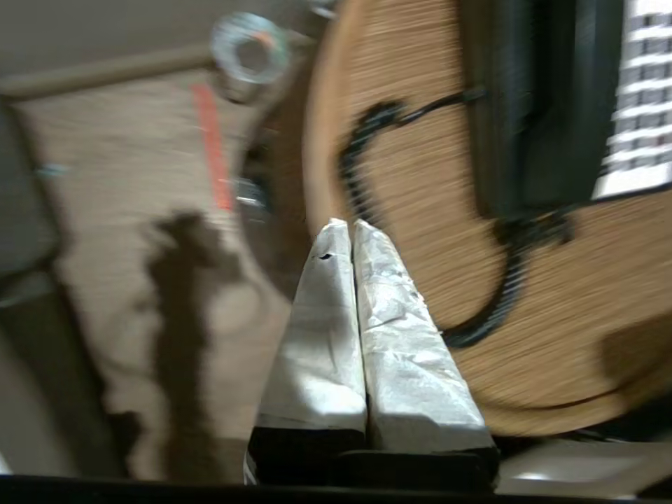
* **the spot at (111,134) depth from viewpoint:** 77.7 centimeters.
* **distance to the spot at (225,226) minus distance to the spot at (434,106):** 55.6 centimeters.
* **the spot at (115,456) range from camera:** 81.9 centimeters.
* **distance from camera to the spot at (362,84):** 29.1 centimeters.
